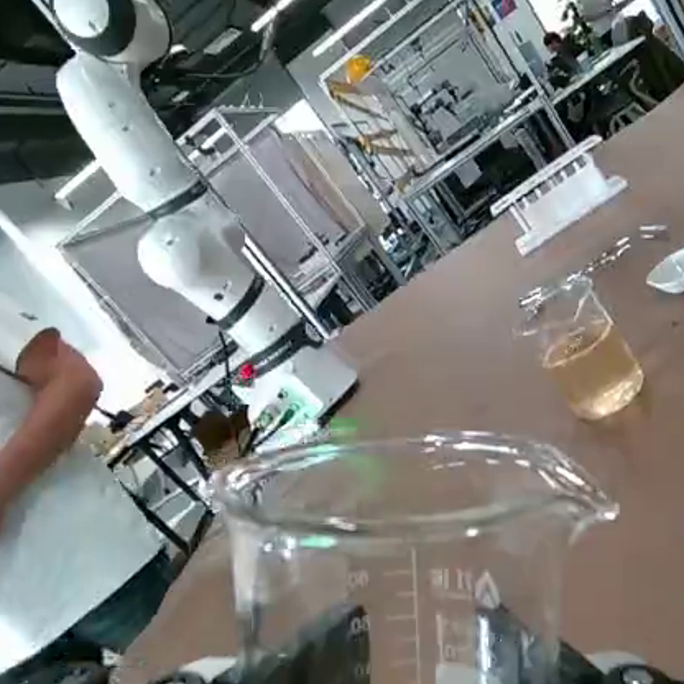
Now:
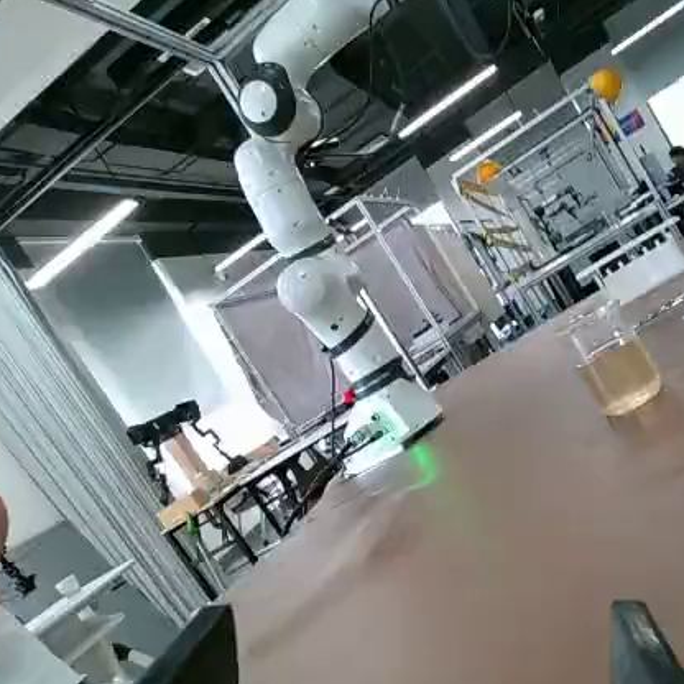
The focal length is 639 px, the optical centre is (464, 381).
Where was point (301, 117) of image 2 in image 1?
[142, 27]
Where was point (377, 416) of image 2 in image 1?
[284, 393]
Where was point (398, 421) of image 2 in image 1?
[309, 396]
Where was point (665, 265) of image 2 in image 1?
[586, 192]
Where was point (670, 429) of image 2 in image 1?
[678, 454]
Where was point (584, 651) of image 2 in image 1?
out of view
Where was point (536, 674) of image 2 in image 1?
out of view
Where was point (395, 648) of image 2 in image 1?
out of view
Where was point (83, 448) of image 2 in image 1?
out of view
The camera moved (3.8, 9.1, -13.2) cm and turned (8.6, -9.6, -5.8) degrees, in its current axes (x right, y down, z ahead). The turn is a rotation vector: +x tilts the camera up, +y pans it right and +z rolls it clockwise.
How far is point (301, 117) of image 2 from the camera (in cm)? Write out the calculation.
Match in image 1: (142, 27)
Lens distortion: small
Corrected for the turn = (142, 27) rotated by (-8.6, 9.6, 5.8) degrees = (311, 139)
Disparity in y = 139 − 117 = 22 px
Pixels from centre = 139 − 381 = -242 px
Depth = (focal length × move down − pixels from centre × move ahead) / disparity = (639 × 9.1 − (-242) × (-13.2)) / 22 = (5814.9 − 3194.4) / 22 = 2620.5 / 22 = 119.1 cm
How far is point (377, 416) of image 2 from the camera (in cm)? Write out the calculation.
Match in image 1: (284, 393)
Lens distortion: small
Corrected for the turn = (284, 393) rotated by (-8.6, 9.6, 5.8) degrees = (389, 475)
Disparity in y = 475 − 416 = 59 px
Pixels from centre = 475 − 381 = 94 px
Depth = (focal length × move down − pixels from centre × move ahead) / disparity = (639 × 9.1 − 94 × (-13.2)) / 59 = (5814.9 − (-1240.8)) / 59 = 7055.7 / 59 = 119.6 cm
